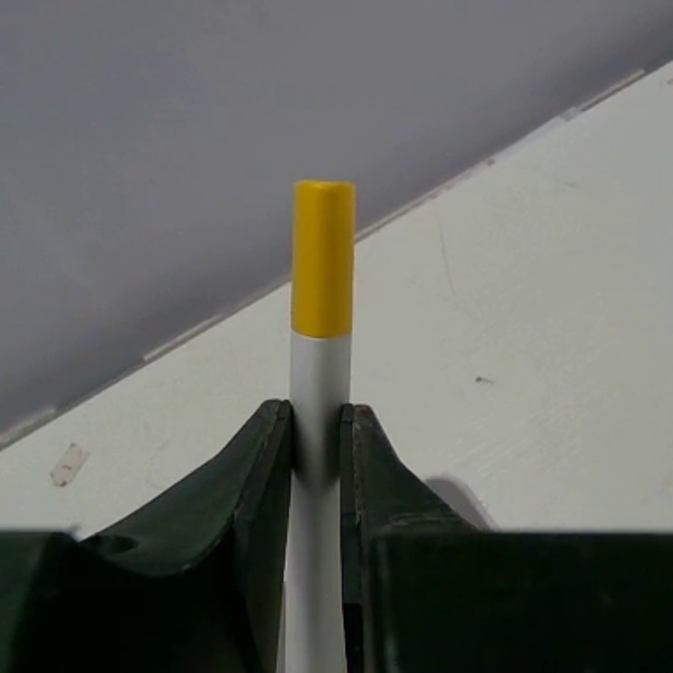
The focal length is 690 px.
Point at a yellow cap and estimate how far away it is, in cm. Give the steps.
Location: (323, 203)
Edges: (321, 337), (324, 182)
Apparent span = sqrt((324 - 321)**2 + (337 - 182)**2) = 155 px
Actual span ~ 3.0 cm
Distance = focal length * actual span / apparent span = 690 * 3.0 / 155 = 13.4 cm
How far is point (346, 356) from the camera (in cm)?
14.3
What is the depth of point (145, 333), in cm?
51.9
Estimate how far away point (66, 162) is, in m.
0.426
